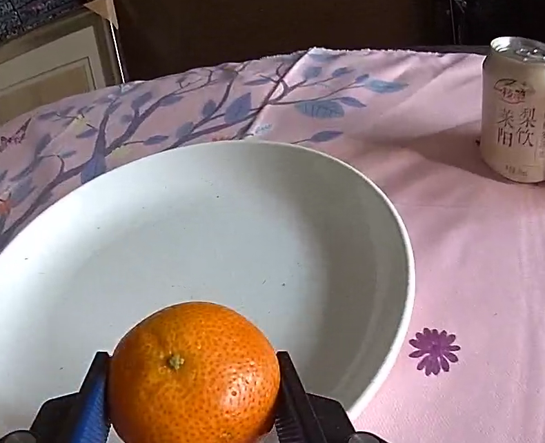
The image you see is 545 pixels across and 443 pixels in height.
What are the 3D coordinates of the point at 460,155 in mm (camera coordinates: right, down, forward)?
(146, -52, 302)

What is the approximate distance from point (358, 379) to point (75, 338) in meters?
0.161

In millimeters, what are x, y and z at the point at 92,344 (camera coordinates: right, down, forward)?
(-99, 69, 214)

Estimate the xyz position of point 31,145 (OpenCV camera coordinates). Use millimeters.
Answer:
(-301, -103, 473)

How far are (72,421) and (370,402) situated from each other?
13.6cm

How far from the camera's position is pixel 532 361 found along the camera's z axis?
0.169 m

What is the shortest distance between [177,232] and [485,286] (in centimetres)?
19.5

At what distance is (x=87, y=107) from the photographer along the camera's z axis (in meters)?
0.502

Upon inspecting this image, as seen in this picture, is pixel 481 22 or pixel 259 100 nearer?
pixel 259 100

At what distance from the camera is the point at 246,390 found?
9.5cm

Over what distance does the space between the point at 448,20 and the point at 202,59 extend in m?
0.647

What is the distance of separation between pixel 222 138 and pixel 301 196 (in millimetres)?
137

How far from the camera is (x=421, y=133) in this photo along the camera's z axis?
0.330 m

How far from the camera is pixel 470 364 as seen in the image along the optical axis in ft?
0.582

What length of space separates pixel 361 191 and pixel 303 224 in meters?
0.042

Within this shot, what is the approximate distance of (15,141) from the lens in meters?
0.507

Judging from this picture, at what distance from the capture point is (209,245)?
0.263 metres

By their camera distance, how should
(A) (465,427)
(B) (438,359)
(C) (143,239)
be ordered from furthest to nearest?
(C) (143,239)
(B) (438,359)
(A) (465,427)

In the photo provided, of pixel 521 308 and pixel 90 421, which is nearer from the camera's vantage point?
pixel 90 421

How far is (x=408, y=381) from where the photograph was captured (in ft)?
0.583

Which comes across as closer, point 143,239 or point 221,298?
point 221,298

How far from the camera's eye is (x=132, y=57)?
3.541 feet

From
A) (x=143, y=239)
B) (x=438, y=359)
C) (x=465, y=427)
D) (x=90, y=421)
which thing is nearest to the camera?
(x=90, y=421)
